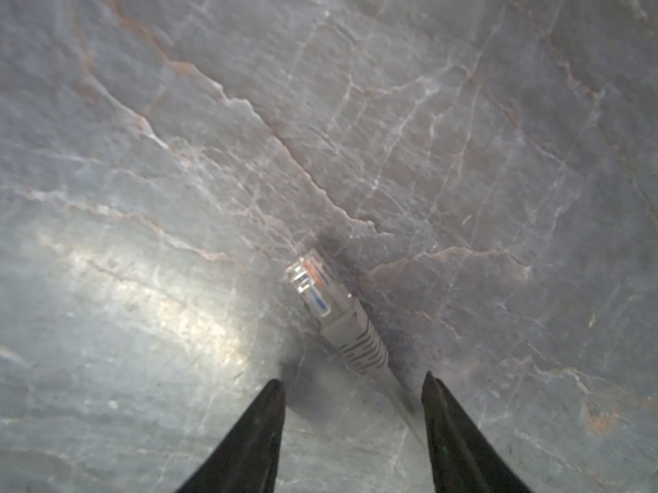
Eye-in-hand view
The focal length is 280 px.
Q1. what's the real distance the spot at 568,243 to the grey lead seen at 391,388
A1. Somewhere around 82 millimetres.

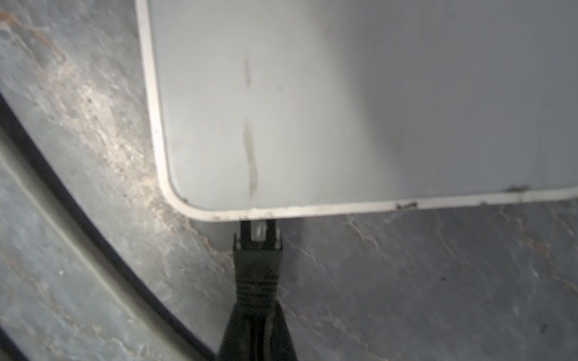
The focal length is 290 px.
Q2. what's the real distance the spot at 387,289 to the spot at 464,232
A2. Somewhere around 29 millimetres.

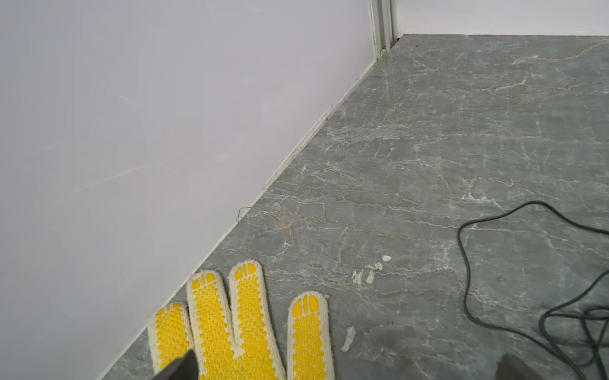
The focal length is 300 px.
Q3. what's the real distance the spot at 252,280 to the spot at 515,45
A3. Somewhere around 456 millimetres.

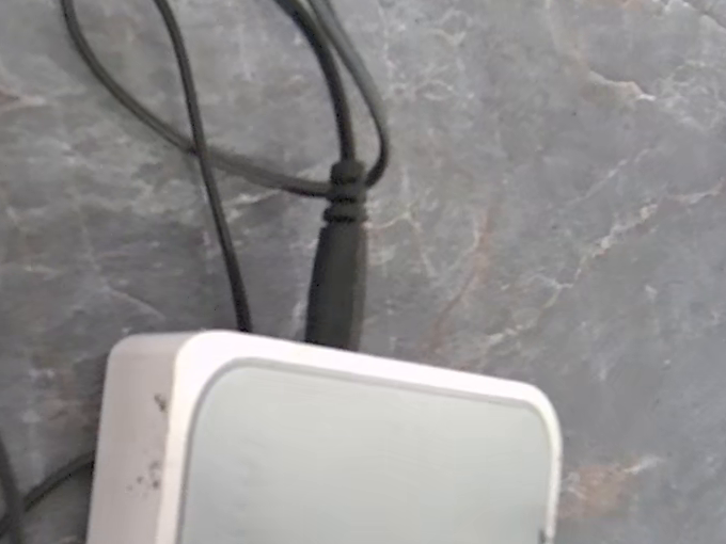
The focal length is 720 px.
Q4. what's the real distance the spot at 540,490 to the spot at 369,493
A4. Somewhere around 35 millimetres.

